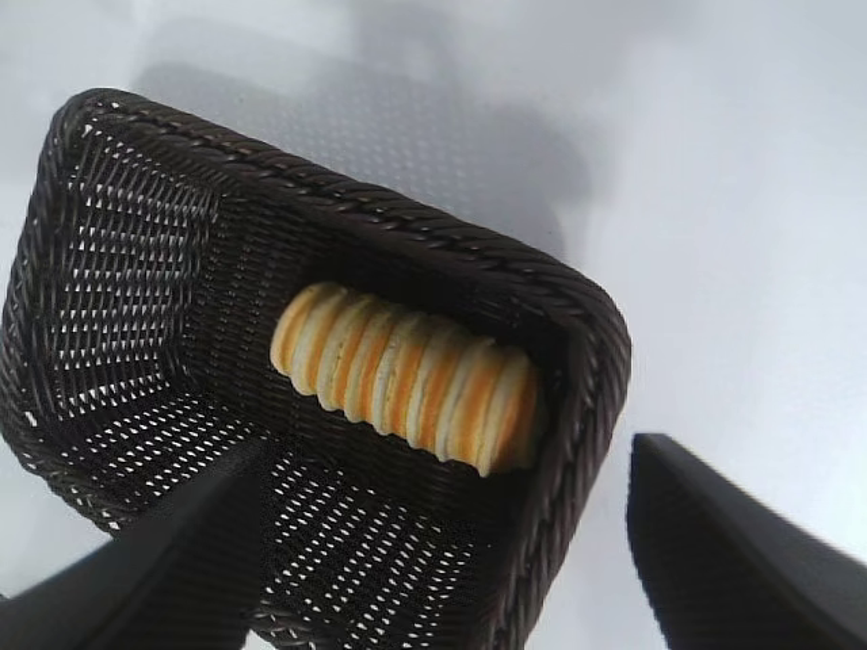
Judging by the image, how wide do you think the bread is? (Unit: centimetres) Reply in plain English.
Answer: About 5.9 centimetres, judging by the image.
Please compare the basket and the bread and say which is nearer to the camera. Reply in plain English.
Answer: That would be the bread.
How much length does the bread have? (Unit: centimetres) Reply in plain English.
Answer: I'd guess 13.1 centimetres.
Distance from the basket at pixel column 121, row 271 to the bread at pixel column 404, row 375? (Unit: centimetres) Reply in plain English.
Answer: Somewhere around 16.2 centimetres.
